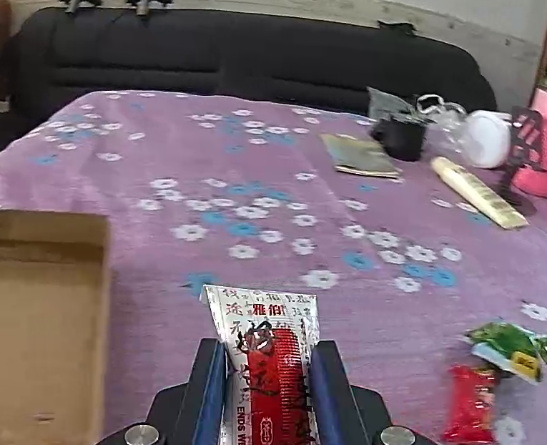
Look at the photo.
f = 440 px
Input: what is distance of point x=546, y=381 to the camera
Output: 0.8 feet
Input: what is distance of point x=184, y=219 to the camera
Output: 1.2 feet
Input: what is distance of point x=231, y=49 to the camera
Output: 4.7 feet
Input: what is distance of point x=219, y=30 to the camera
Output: 4.6 feet
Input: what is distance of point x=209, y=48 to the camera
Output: 4.6 feet
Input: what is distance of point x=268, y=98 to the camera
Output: 4.8 feet
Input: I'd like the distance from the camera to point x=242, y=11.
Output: 5.2 feet
